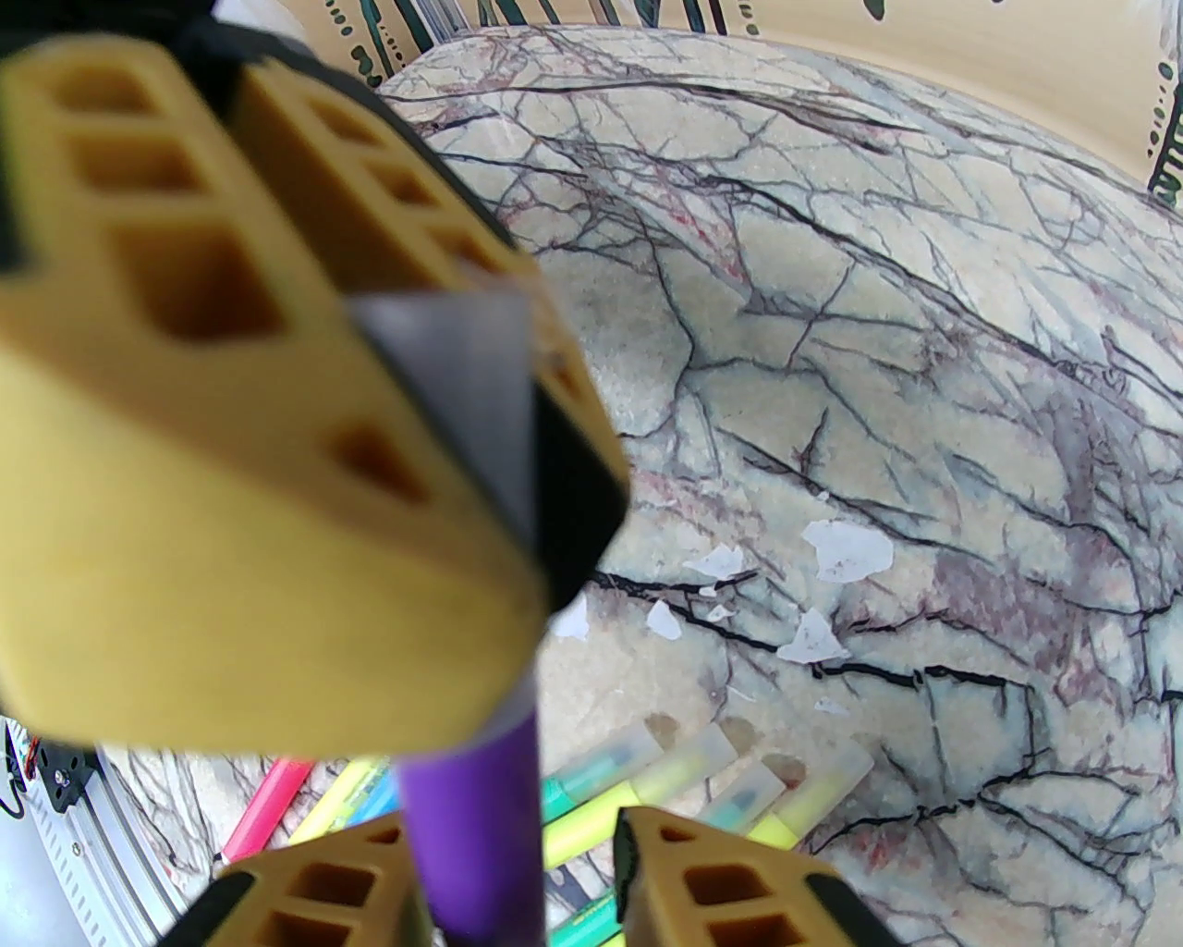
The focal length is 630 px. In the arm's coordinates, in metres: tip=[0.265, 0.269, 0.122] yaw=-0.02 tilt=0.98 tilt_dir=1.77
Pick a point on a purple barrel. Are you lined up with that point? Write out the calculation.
Purple barrel: pixel (471, 832)
Going straight down, the gripper lands at: (546, 787)
Offset right in the image ≈ 0.003 m
Offset up in the image ≈ -0.004 m
Image right, in the arm's axes = (cos(yaw), sin(yaw)) = (cos(-0.02), sin(-0.02)) = (1.000, -0.020)
Image up, in the arm's axes = (-sin(yaw), cos(yaw)) = (0.020, 1.000)
Move = offset right × image right + offset up × image up = 0.003 × (1.000, -0.020) + (-0.004) × (0.020, 1.000) = (0.003, -0.004) m
Target = tip + move = (0.265, 0.269) + (0.003, -0.004) = (0.268, 0.265) m
Length of the move = √(0.003² + (-0.004)²) = 0.005 m
Lined up (within 0.02 m)? 0.005 < 0.02, so yes
